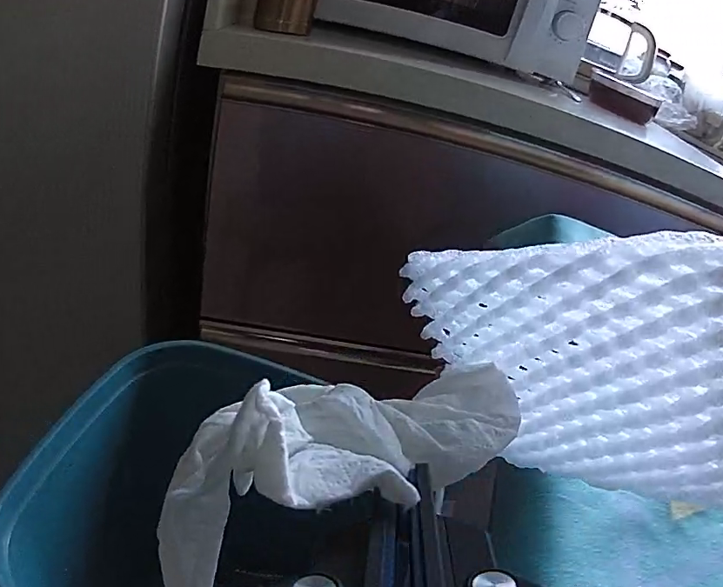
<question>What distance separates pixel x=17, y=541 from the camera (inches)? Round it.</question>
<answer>7 inches</answer>
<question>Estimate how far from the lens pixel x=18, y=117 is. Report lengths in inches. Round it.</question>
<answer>16 inches</answer>
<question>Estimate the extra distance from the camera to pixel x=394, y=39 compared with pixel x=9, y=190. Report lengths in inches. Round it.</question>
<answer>9 inches</answer>
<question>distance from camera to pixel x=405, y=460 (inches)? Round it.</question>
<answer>4 inches</answer>
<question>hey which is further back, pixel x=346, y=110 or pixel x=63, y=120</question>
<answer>Pixel x=346, y=110</answer>
